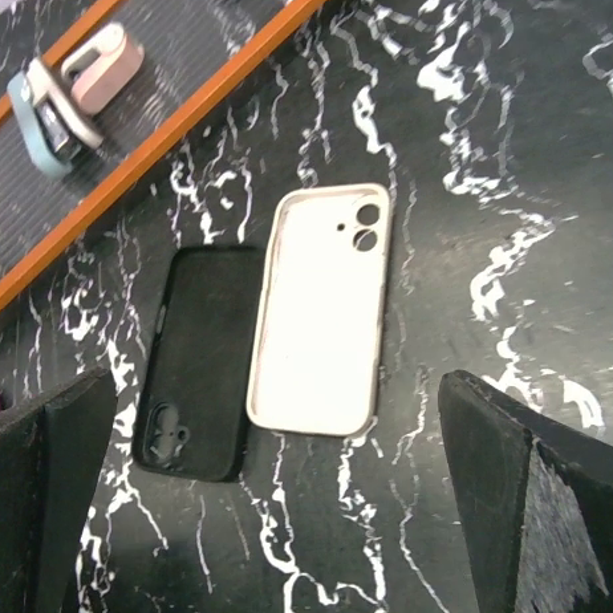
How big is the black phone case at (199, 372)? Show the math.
True size ~ 15.1 cm
Edges: (182, 475), (222, 246)
Size in pixels = sqrt((222 - 182)**2 + (475 - 246)**2) = 232 px
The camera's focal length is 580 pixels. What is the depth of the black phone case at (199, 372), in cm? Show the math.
Distance = focal length * true size / size in pixels = 580 * 15.1 / 232 = 37.8 cm
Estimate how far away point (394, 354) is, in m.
0.33
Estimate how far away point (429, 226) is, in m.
0.34
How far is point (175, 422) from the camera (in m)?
0.37
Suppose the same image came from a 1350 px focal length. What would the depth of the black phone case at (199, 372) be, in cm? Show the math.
Distance = focal length * true size / size in pixels = 1350 * 15.1 / 232 = 87.9 cm
